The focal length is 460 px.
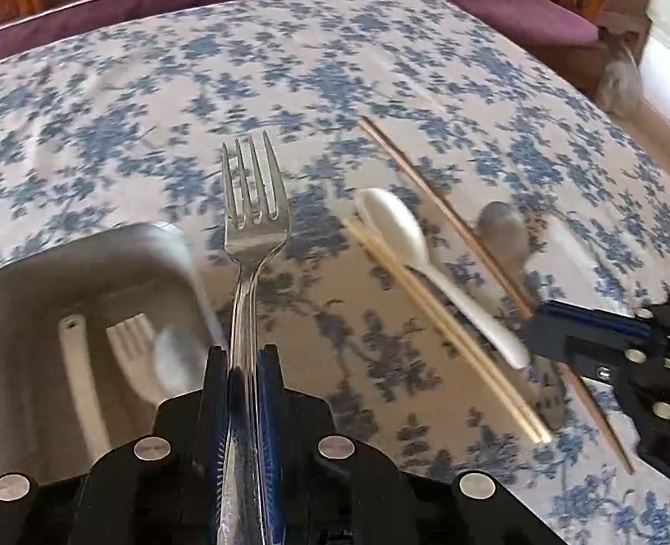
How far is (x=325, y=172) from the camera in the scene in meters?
0.350

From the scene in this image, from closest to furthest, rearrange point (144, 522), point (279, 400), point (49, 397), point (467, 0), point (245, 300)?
point (144, 522) < point (279, 400) < point (245, 300) < point (49, 397) < point (467, 0)

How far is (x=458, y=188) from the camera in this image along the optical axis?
356mm

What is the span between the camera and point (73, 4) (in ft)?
2.842

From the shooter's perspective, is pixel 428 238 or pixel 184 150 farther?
pixel 184 150

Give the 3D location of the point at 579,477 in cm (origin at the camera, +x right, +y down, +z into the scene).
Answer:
(15.0, 11.9, 22.2)

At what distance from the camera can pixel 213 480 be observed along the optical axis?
0.076 m

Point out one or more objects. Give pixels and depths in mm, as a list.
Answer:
- fork (250, 275): 152 mm
- tray (8, 291): 206 mm

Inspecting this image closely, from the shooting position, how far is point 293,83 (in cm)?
43.2

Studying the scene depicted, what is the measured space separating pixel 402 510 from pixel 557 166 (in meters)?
0.407

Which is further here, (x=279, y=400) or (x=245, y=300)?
(x=245, y=300)

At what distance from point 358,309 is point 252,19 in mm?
452

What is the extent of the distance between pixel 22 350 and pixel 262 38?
0.444 m

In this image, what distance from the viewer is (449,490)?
0.077 metres

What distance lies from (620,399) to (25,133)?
0.496 meters

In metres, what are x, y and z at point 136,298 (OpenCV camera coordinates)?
(-0.120, 0.017, 0.258)

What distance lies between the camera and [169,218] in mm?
306

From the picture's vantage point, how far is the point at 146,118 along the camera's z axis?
0.378 m
